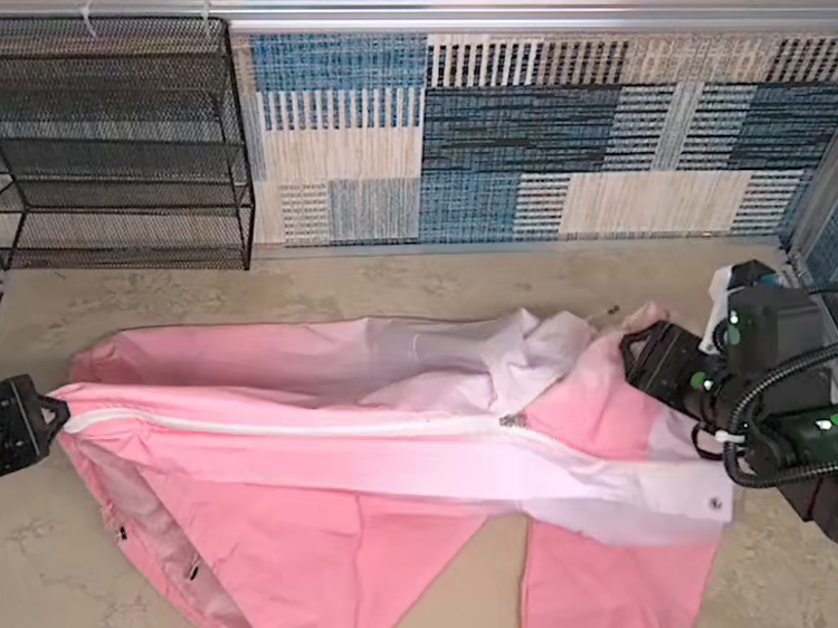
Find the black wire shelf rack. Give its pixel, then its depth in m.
(79, 143), 1.119 m
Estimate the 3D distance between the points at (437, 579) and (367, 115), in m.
0.583
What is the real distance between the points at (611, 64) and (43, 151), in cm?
73.9
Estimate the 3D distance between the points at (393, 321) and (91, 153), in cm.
45.9
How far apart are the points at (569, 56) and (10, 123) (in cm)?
71.3
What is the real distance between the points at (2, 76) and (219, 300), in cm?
38.5
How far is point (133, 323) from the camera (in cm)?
116.7
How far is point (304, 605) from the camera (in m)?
0.871
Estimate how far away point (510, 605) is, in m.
0.892
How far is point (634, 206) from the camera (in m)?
1.220
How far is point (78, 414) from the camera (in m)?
0.743
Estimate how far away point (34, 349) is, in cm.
113.8
